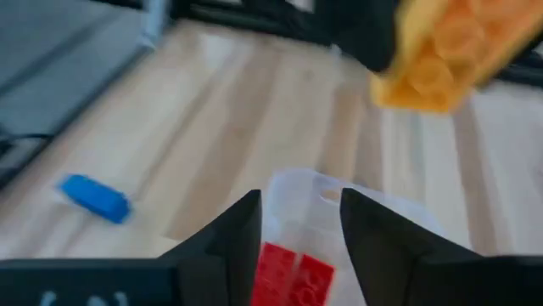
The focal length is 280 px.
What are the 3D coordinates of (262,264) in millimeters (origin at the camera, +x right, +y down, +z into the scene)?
(-10, 96, 236)

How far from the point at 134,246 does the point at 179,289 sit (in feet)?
0.893

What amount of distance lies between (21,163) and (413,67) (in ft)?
1.342

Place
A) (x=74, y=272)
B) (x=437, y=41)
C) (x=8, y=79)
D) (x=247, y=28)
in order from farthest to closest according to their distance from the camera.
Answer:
(x=8, y=79)
(x=247, y=28)
(x=437, y=41)
(x=74, y=272)

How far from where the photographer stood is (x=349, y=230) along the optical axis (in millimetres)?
93

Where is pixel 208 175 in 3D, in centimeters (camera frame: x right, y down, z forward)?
(-7.8, 2.6, 32.1)

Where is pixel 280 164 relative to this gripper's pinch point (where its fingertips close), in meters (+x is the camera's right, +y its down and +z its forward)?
(-0.004, -0.005, 0.226)

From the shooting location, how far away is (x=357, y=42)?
0.106 metres

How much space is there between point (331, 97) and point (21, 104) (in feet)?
6.374

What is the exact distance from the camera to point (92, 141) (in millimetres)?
342

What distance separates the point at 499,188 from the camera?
1.080 ft

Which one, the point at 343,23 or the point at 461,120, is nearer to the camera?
the point at 343,23

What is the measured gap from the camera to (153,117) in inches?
14.65

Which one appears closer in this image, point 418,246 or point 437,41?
point 418,246

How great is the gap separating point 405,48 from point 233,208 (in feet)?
0.256

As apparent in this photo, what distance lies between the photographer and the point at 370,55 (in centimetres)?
10.2

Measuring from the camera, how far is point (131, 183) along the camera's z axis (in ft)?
1.014

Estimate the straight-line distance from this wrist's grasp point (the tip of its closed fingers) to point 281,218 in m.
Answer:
0.190

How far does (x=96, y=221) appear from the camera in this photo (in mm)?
279

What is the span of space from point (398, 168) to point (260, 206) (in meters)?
0.296

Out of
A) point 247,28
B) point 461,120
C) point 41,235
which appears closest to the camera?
point 41,235

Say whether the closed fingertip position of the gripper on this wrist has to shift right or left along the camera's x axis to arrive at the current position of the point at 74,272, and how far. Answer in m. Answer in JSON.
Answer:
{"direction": "left", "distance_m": 0.036}

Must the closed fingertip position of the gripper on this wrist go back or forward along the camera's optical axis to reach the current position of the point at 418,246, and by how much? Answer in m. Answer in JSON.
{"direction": "back", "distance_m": 0.047}

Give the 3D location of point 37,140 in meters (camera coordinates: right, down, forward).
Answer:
(-0.293, -0.015, 0.335)

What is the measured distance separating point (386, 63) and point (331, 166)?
0.247m

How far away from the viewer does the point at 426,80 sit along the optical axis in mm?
98

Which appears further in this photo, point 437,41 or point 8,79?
point 8,79
